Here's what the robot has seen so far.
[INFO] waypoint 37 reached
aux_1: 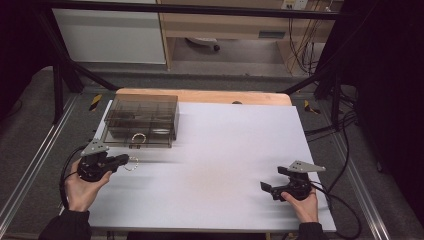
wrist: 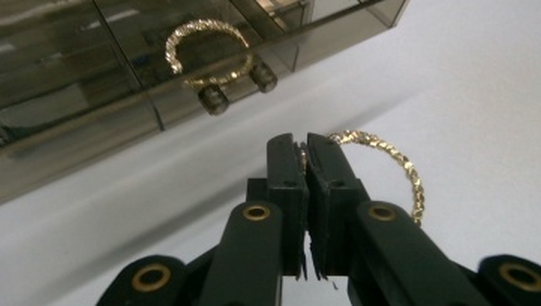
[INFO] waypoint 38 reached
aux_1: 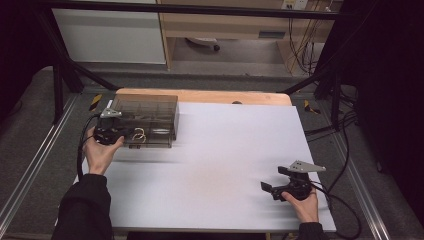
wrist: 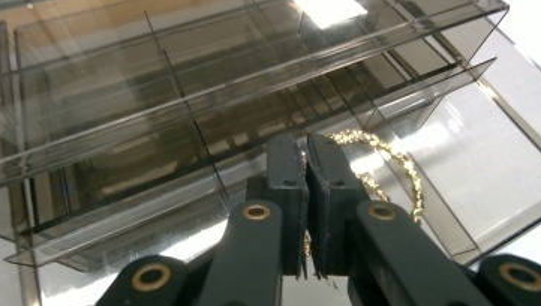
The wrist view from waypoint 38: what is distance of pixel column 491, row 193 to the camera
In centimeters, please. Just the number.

21.8

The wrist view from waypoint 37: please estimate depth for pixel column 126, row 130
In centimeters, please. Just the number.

12.9

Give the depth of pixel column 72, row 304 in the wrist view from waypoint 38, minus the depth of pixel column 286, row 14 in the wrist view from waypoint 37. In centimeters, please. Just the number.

-6.7

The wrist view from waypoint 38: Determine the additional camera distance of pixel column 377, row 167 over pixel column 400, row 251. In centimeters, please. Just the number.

16.3

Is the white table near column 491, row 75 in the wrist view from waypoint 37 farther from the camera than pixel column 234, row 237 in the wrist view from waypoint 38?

Yes

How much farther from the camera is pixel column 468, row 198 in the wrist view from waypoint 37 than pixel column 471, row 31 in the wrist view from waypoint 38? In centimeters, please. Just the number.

5.3

